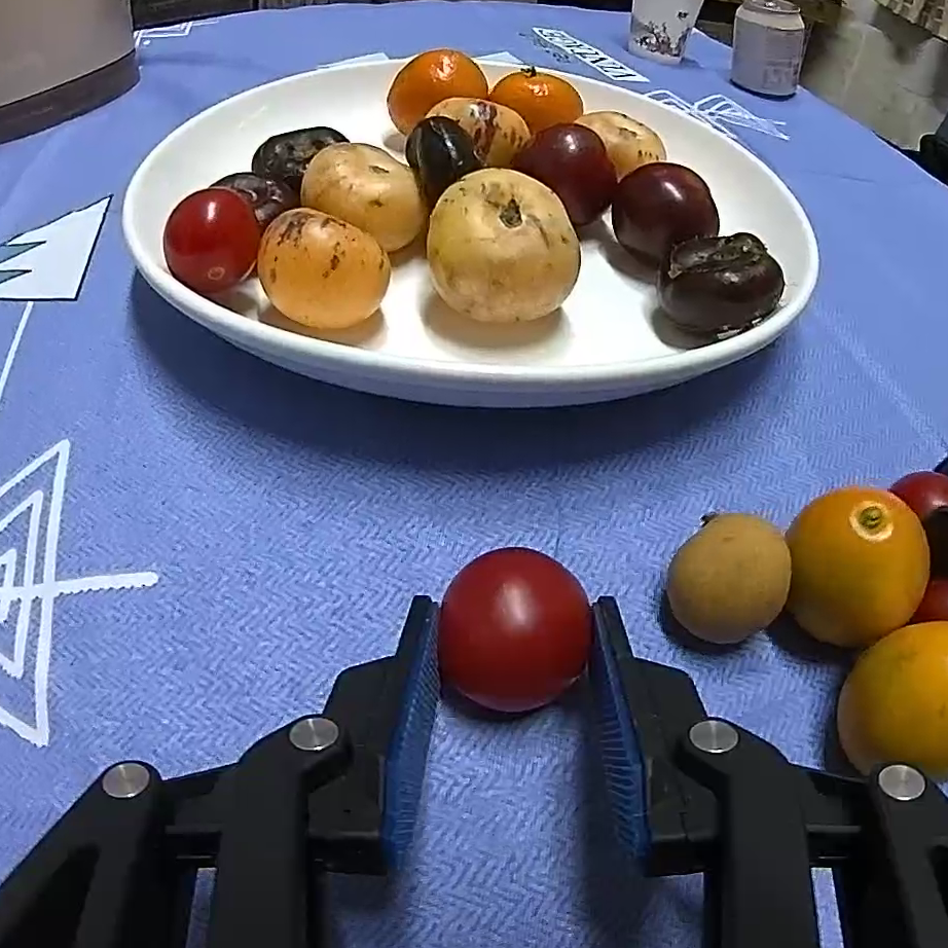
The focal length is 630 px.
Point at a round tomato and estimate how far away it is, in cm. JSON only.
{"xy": [514, 629], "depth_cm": 10.7}
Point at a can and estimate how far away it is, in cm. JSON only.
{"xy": [768, 47], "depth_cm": 44.4}
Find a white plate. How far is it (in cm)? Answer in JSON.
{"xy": [266, 112], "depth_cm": 24.8}
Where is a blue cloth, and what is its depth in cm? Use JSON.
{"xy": [266, 498], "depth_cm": 14.9}
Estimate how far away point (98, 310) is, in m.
0.19
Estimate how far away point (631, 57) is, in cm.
49.7
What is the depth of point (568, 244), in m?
0.17
